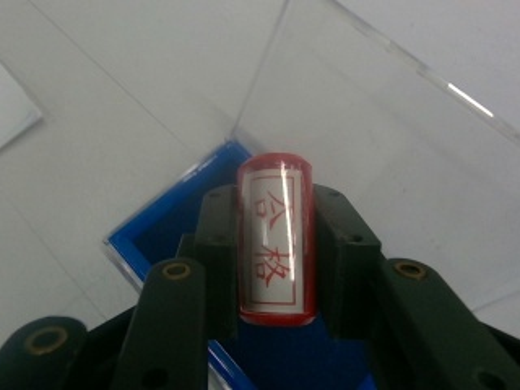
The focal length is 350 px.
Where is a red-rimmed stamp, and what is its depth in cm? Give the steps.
Position in the image: (275, 236)
Edges: (274, 153), (277, 325)
Apparent span = √((277 - 274)² + (325 - 153)²) = 172 px
Physical span ≈ 4.3 cm
Distance from the camera = focal length × physical span / apparent span = 350 × 4.3 / 172 = 8.8 cm
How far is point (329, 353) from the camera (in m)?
0.155
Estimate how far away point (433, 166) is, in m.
0.206
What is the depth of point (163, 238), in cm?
17.1
